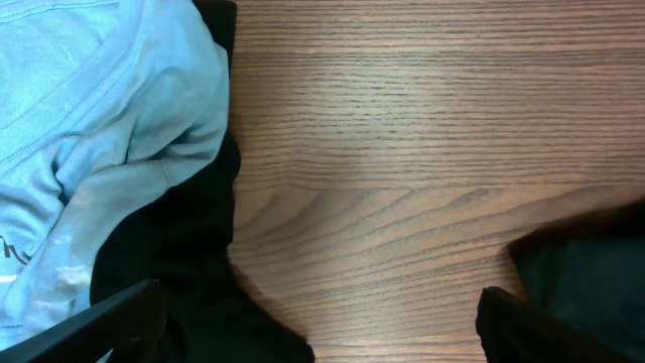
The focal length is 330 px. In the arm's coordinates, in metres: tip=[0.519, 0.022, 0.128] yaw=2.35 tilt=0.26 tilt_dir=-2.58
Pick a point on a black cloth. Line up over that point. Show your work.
Black cloth: pixel (592, 297)
Where the gripper would land: (310, 193)
Offset right in the image ≈ 0.204 m
Offset up in the image ≈ -0.075 m
Image right, in the arm's axes = (cos(yaw), sin(yaw)) = (cos(2.35), sin(2.35)) = (-0.703, 0.711)
Image up, in the arm's axes = (-sin(yaw), cos(yaw)) = (-0.711, -0.703)
Move = offset right × image right + offset up × image up = 0.204 × (-0.703, 0.711) + (-0.075) × (-0.711, -0.703) = (-0.090, 0.198) m
New position = tip + move = (0.519, 0.022) + (-0.090, 0.198) = (0.429, 0.220) m
Distance to move = √((-0.090)² + 0.198²) = 0.217 m
Lined up to begin with (within 0.02 m)? 0.217 ≥ 0.02, so no
